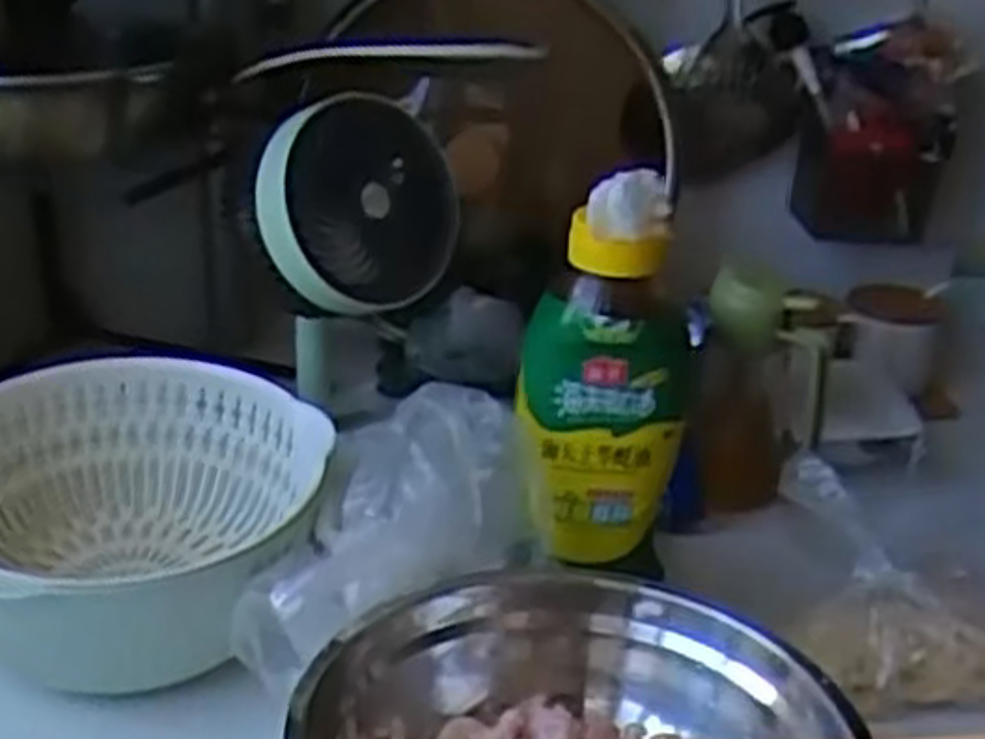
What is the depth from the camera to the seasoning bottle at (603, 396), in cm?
69.0
